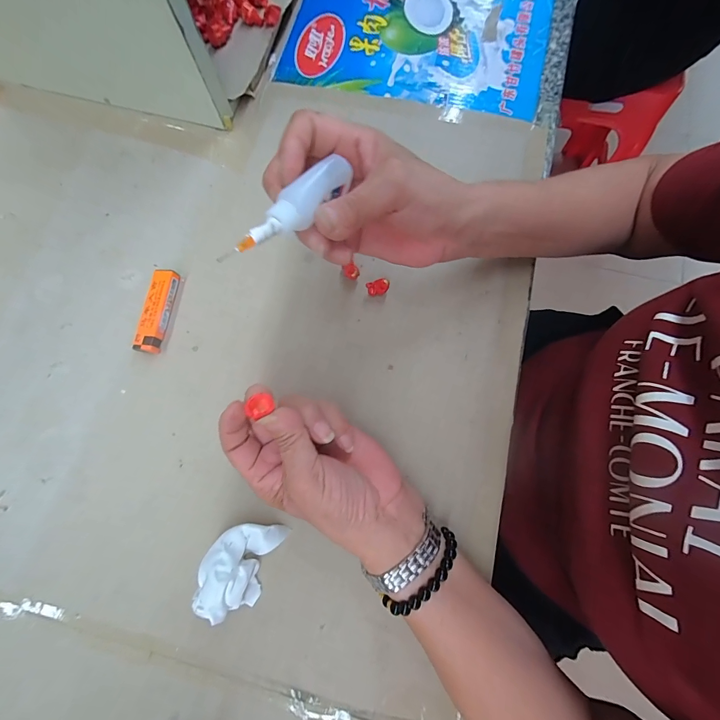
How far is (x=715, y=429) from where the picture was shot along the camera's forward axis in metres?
0.182

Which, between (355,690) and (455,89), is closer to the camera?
(355,690)

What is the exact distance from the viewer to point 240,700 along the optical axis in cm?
24.7

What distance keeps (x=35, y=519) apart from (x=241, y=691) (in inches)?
8.64

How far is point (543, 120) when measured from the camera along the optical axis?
0.374m

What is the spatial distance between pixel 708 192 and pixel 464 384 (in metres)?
0.209

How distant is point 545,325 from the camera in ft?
1.451

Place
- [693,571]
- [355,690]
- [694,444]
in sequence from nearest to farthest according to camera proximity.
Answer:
[693,571]
[694,444]
[355,690]

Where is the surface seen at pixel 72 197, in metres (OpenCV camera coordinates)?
(-0.303, -0.172, 0.356)

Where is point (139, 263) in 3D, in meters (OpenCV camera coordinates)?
(-0.223, -0.098, 0.342)

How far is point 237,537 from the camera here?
0.251m

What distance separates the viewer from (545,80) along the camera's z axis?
0.388 m

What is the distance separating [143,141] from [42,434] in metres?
0.318

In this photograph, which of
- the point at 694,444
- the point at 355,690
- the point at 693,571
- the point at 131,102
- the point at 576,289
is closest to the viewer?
the point at 693,571

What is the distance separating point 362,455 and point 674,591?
172 millimetres

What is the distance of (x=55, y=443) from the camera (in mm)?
302

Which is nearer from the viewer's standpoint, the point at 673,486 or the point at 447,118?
the point at 673,486

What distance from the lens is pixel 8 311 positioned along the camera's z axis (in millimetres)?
332

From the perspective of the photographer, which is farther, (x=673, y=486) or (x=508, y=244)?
(x=508, y=244)

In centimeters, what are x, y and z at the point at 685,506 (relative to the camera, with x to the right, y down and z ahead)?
(16.5, 7.4, 17.1)

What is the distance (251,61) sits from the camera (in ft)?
1.247

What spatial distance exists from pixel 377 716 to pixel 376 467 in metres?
0.185

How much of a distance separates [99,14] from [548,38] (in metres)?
0.485
